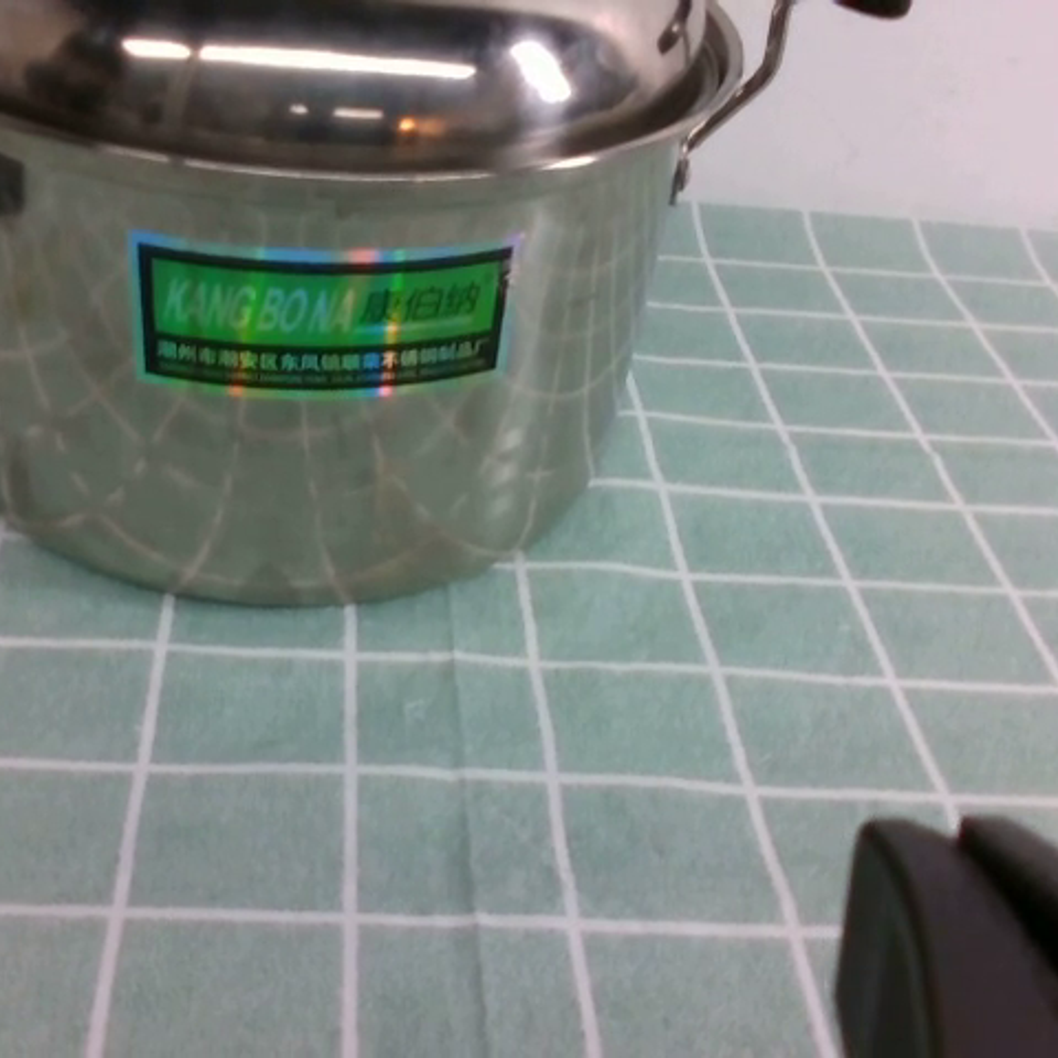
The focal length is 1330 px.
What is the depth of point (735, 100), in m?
0.348
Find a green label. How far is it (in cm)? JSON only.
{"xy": [265, 320], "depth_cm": 29.7}
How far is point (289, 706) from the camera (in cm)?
33.6
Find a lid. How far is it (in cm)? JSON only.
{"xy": [353, 87], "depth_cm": 27.5}
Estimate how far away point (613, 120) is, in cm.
30.0
